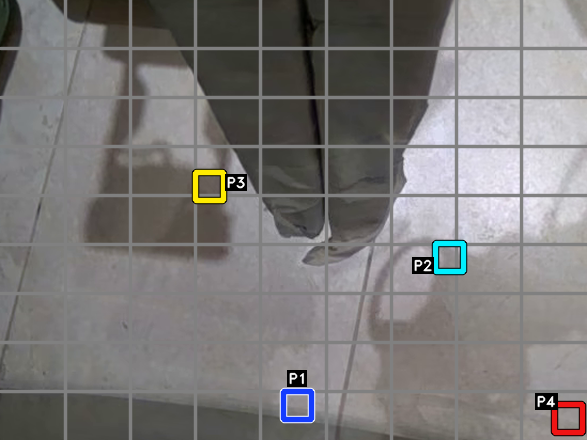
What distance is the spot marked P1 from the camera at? 28.4 inches
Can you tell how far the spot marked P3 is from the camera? 29.4 inches
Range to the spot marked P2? 28.3 inches
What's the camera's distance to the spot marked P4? 27.7 inches
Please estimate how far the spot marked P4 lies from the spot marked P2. 8.3 inches
